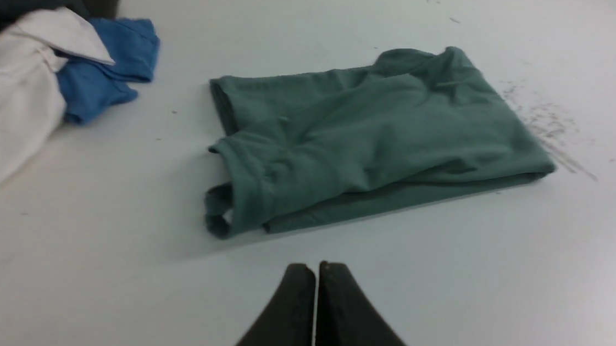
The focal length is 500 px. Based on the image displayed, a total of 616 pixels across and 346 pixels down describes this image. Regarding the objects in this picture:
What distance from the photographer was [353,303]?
0.094 meters

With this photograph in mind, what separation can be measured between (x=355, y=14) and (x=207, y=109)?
0.316 metres

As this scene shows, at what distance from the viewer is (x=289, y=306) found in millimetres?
92

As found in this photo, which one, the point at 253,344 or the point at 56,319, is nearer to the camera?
the point at 253,344

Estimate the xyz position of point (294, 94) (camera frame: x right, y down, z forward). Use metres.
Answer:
(-0.015, -0.090, 0.568)

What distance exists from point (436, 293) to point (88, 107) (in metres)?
0.370

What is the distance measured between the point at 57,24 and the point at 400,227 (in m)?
0.402

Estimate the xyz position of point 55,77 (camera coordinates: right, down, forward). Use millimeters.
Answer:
(-252, -95, 497)

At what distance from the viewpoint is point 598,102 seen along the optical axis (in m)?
0.639

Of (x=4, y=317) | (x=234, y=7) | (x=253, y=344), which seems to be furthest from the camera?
(x=234, y=7)

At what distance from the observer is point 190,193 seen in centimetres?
45.9

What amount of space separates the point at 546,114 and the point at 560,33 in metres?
0.241

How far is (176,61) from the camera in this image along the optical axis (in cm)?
61.2

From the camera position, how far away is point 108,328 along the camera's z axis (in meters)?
0.361

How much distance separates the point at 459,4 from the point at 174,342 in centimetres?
69.4

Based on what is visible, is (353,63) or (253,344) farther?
(353,63)

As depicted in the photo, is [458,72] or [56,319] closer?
[56,319]

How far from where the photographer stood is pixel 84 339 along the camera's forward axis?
13.96 inches

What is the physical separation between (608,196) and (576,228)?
2.77 inches

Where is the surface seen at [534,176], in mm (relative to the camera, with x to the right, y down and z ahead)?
(232, 3, 511)

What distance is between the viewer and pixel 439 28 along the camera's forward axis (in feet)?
2.441

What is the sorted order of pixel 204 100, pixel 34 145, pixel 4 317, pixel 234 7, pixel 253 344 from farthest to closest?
pixel 234 7, pixel 204 100, pixel 34 145, pixel 4 317, pixel 253 344

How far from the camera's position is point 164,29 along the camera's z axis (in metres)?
0.660
